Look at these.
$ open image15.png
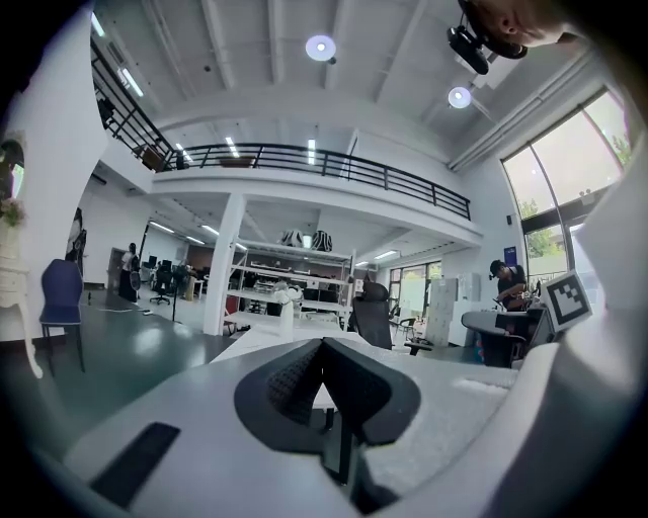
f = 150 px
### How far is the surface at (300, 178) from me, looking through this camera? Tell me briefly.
Depth: 7.4 feet.

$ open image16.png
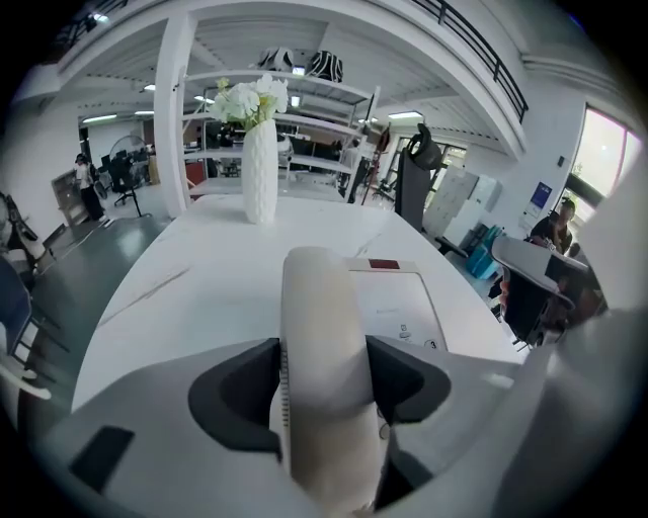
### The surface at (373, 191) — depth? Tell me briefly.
16.3 feet, roughly.

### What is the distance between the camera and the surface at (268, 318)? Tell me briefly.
0.5 feet from the camera.

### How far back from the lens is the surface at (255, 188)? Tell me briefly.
About 0.8 feet from the camera.

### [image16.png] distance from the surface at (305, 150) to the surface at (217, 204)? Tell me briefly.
I get 7.1 feet.

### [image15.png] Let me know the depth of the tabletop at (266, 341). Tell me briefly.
2.2 feet, roughly.

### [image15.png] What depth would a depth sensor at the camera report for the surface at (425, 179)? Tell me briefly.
It's roughly 10.0 feet from the lens.

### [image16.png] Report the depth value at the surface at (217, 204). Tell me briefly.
1.1 feet, roughly.

